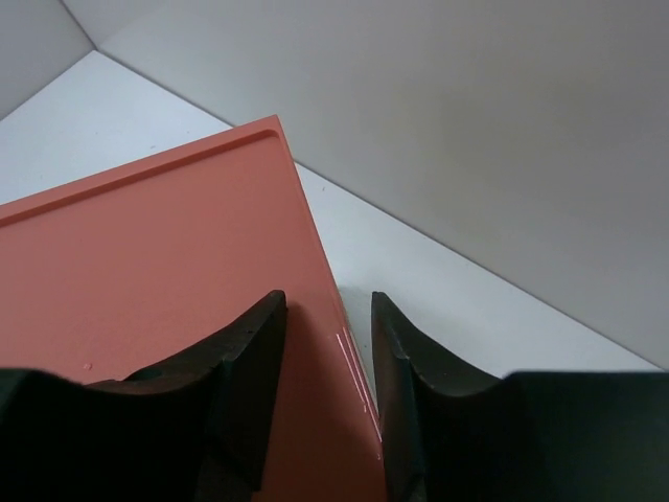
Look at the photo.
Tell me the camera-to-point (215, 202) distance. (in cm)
17.5
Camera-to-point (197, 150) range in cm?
18.1
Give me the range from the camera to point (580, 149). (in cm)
21.2
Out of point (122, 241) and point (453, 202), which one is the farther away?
point (453, 202)
